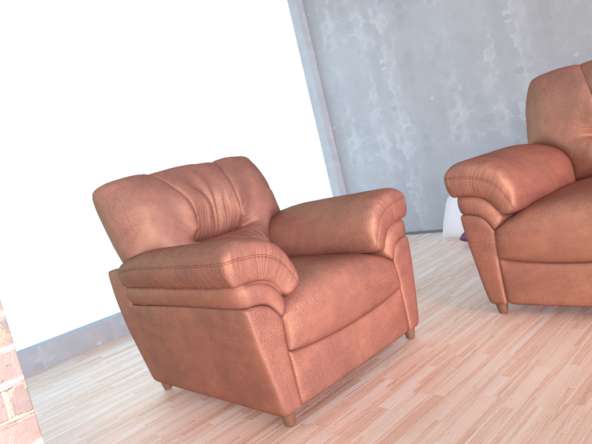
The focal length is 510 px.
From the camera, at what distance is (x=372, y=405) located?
1632 mm

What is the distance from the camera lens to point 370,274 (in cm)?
188

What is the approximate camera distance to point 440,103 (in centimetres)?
396

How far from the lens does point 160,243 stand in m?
2.04

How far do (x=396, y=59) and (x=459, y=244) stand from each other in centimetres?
160

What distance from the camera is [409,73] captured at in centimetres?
410

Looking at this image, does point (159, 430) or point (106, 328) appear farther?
point (106, 328)

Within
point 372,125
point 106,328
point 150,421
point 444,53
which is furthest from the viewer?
point 372,125

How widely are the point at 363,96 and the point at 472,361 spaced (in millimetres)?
3120

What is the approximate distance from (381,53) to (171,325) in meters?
3.17

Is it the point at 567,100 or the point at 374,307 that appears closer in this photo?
the point at 374,307

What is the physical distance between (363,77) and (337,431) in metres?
3.47

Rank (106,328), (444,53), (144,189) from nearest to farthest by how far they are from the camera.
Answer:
(144,189)
(106,328)
(444,53)

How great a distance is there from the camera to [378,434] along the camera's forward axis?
1.46 meters

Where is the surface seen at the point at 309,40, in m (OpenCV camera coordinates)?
(0.12, -1.66, 4.71)

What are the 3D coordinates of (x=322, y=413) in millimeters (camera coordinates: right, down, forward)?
(87, 619, 1660)

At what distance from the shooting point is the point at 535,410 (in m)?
1.39

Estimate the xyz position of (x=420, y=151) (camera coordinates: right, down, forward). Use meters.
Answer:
(1.01, -0.57, 4.20)

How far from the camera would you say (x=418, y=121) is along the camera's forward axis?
414 centimetres

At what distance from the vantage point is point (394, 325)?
6.50ft

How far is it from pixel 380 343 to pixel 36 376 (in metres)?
2.06

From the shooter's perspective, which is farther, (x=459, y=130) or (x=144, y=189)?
(x=459, y=130)

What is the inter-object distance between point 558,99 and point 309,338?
5.67ft
